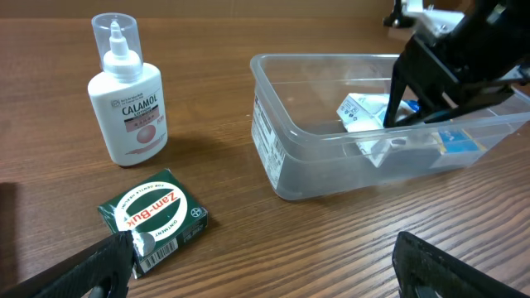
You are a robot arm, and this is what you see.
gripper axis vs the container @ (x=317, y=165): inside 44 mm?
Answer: No.
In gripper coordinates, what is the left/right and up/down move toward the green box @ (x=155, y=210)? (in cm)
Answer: left by 8.9, down by 6.6
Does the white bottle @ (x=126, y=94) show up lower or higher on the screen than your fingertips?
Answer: Higher.
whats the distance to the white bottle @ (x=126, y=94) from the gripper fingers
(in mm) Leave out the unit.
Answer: 184
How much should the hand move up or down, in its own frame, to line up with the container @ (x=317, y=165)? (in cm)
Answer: down by 4.1
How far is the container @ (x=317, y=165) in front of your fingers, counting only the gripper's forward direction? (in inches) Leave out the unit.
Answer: 5.2
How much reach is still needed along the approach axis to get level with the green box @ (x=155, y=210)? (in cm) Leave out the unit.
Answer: 10.1
